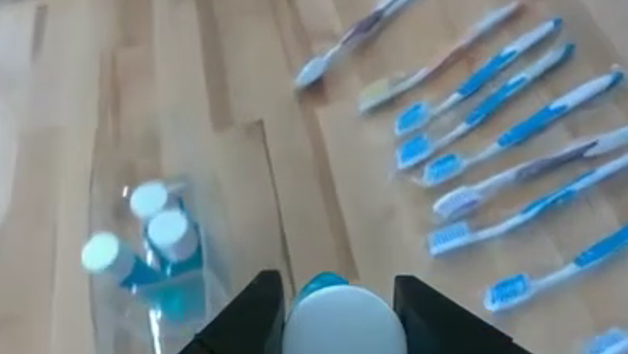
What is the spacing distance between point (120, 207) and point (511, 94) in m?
0.32

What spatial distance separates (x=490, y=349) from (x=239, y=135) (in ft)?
1.25

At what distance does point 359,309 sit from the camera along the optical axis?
0.09 meters

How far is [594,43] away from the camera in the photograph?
452 millimetres

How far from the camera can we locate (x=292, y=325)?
8.9 centimetres

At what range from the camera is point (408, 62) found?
1.516 feet

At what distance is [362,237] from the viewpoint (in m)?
0.37

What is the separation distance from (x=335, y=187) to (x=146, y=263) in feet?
0.52

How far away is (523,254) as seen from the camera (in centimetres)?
35.4

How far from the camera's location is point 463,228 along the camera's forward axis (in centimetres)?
35.9

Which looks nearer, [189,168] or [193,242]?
[193,242]

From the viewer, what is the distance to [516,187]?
0.38 metres

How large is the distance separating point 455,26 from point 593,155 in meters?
0.17

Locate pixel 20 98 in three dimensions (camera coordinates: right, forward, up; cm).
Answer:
(-28.0, 48.9, 7.5)

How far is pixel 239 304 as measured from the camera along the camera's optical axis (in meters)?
0.09

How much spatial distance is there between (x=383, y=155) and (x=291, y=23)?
17.7cm

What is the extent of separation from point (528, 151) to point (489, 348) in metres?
0.35

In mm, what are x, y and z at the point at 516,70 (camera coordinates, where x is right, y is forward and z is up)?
(165, 441, 86)

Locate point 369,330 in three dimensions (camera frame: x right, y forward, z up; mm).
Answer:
(9, 89, -26)

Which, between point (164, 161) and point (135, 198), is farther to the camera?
point (164, 161)
